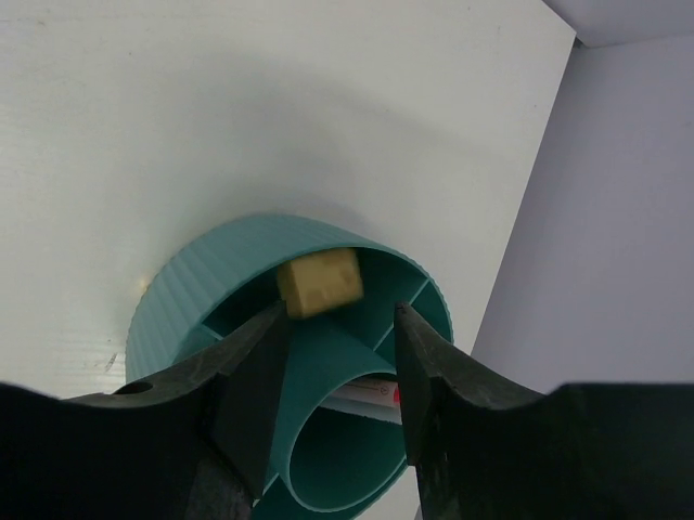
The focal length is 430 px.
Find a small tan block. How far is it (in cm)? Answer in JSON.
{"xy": [321, 281], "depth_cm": 16.9}
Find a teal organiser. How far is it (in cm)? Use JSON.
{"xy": [336, 460], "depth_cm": 19.1}
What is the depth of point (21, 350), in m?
0.198
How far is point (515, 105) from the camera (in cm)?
33.5
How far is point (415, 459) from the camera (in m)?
0.099
